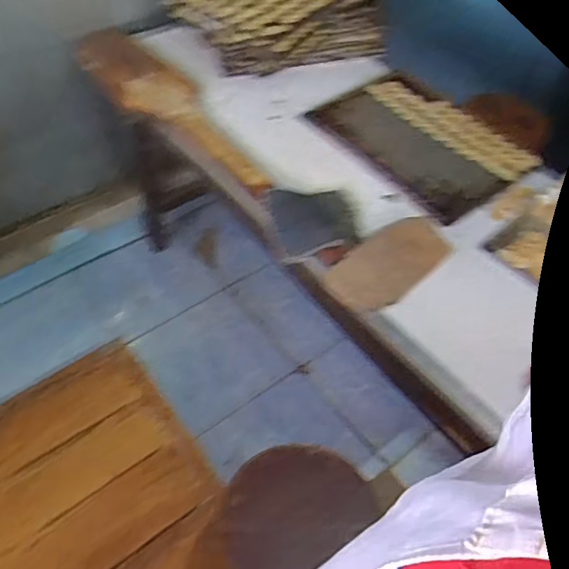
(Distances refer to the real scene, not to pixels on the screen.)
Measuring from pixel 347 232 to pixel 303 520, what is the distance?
0.530 meters

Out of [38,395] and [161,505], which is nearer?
[161,505]

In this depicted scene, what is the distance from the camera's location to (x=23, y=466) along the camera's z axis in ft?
4.594

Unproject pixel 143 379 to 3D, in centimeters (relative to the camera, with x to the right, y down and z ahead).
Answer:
(-41.0, 27.8, 159.9)

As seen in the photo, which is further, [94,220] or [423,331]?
[94,220]

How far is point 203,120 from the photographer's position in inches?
48.35

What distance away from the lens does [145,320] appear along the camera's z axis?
2.083 m

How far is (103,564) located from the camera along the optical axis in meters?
1.253

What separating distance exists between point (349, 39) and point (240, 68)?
33.1 cm

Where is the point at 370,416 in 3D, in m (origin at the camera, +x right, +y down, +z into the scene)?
(0.260, 0.400, 1.668)

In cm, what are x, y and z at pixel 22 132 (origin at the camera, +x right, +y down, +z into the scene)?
(-74.7, -43.3, 156.2)

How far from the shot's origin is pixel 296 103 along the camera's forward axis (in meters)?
1.424

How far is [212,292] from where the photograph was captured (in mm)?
2013

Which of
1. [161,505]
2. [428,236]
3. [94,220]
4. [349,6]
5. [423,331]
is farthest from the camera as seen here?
[94,220]

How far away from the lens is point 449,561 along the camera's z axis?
0.720ft

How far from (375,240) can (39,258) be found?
49.23 inches

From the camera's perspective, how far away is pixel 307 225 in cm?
108.4

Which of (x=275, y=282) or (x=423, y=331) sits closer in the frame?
(x=423, y=331)

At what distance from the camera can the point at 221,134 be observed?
3.970ft

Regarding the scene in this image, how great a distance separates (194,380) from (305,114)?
843 mm

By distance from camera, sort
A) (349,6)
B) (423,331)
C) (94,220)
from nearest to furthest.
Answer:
(423,331) < (349,6) < (94,220)

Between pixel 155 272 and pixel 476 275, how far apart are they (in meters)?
1.331

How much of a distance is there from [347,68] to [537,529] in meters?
1.513
